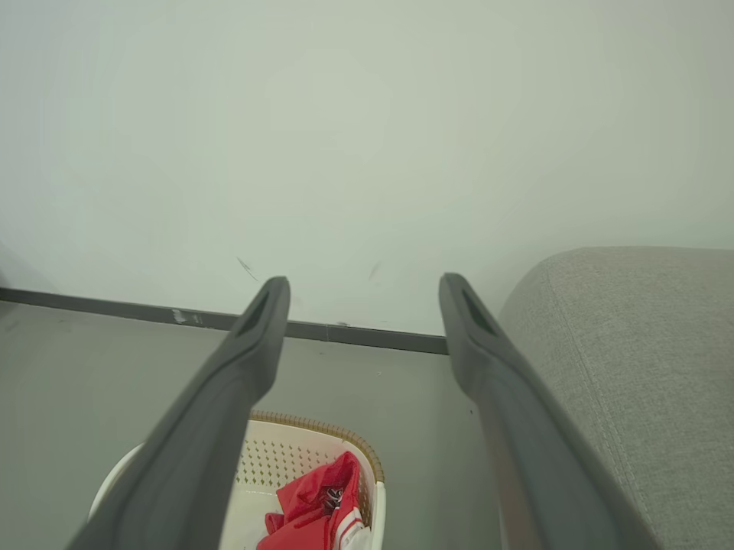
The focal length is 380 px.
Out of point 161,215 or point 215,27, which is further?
point 161,215

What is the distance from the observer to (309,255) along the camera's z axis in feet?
2.126

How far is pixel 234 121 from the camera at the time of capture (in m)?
0.542

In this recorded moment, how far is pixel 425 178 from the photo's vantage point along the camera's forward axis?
1.782 feet

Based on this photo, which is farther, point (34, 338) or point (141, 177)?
point (34, 338)

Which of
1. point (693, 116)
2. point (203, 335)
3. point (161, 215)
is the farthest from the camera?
point (203, 335)

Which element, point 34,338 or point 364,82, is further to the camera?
point 34,338

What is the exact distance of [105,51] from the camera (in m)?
0.516

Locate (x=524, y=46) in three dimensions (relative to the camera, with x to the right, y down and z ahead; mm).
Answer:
(175, -256, 443)

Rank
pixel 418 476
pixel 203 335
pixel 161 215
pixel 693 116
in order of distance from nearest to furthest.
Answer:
pixel 693 116
pixel 418 476
pixel 161 215
pixel 203 335

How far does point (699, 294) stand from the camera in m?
0.319

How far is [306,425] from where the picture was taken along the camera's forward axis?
445 mm

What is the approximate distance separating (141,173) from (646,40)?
705 mm

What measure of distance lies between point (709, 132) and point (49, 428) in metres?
1.088

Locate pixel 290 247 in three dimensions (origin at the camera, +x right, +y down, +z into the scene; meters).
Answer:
(-0.131, -0.049, 0.645)

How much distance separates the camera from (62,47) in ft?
1.711

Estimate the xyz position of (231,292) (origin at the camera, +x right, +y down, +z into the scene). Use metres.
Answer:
(-0.268, 0.033, 0.727)

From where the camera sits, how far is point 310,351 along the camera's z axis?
77.0 centimetres

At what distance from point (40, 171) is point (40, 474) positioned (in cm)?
52.7

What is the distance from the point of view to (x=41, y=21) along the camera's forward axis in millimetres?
506

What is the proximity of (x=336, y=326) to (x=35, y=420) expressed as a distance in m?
0.595

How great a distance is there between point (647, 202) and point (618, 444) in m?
0.396

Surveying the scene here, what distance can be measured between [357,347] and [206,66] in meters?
0.538
